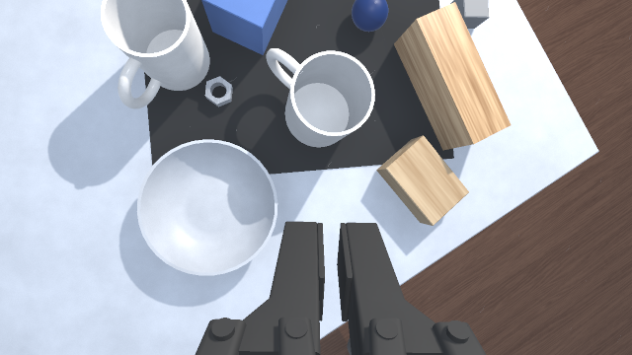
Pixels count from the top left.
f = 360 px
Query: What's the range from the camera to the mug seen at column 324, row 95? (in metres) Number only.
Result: 0.396
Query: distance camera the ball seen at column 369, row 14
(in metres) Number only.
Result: 0.372
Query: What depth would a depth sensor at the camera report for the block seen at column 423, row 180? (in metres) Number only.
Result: 0.378
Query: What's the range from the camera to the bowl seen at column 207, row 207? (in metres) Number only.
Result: 0.376
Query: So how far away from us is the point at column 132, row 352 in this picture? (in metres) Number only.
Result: 0.368
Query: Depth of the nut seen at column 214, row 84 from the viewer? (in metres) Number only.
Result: 0.375
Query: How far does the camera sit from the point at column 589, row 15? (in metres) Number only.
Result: 1.269
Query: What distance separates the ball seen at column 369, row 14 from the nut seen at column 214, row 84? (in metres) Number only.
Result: 0.178
